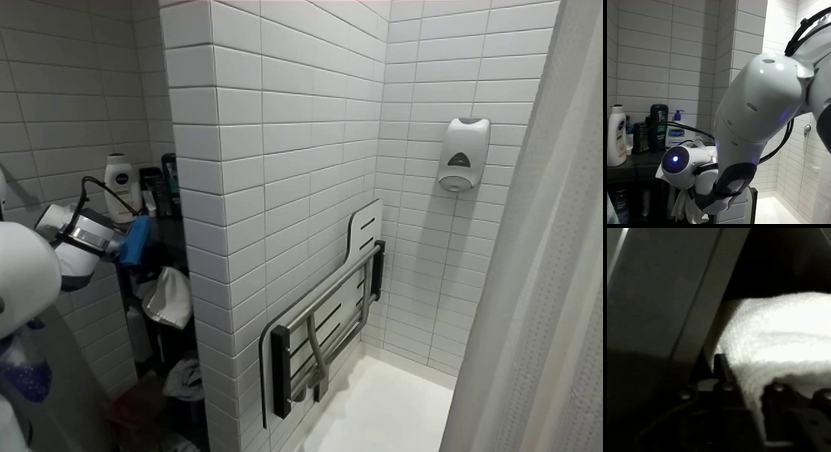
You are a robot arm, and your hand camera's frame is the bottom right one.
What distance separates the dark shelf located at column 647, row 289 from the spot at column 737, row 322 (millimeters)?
71 mm

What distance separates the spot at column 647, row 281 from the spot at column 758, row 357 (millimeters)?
71 mm

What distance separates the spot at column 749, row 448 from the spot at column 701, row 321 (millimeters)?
59 mm

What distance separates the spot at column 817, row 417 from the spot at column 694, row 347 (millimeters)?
54 mm

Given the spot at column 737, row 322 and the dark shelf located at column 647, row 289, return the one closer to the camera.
the dark shelf located at column 647, row 289

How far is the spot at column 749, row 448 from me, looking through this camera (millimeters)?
86 mm

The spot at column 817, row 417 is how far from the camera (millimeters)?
105 mm

